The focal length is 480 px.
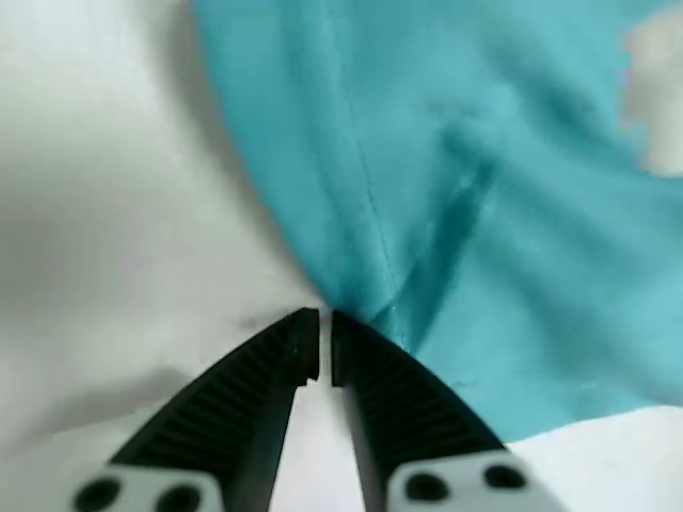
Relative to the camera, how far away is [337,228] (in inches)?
4.73

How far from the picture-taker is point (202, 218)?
11.0 centimetres

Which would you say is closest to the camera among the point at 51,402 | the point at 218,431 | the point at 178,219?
the point at 218,431

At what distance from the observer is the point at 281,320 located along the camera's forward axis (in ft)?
0.41

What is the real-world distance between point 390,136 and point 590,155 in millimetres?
50

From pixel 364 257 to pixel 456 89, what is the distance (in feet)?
0.15

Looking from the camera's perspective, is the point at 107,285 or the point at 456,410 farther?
the point at 107,285

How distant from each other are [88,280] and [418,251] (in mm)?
82

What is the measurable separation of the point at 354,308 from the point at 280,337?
0.02m

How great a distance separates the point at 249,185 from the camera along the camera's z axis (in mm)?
109

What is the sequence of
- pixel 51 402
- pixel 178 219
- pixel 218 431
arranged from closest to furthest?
pixel 218 431
pixel 178 219
pixel 51 402

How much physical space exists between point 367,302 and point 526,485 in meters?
0.07

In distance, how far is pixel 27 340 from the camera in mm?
123

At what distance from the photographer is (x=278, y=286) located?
0.399 ft

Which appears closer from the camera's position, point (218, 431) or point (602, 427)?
point (218, 431)

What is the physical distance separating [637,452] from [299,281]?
0.448 feet

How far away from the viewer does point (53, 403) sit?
135mm

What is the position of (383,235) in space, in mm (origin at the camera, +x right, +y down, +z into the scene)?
(11, -5, 124)

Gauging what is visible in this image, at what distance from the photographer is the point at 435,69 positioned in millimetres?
106

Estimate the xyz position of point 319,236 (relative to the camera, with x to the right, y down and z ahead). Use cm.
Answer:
(-0.5, -0.5, 11.9)

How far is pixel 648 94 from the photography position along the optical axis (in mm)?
108

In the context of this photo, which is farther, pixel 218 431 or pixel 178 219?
pixel 178 219

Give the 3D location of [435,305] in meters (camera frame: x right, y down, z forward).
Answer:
(0.026, 0.014, 0.134)
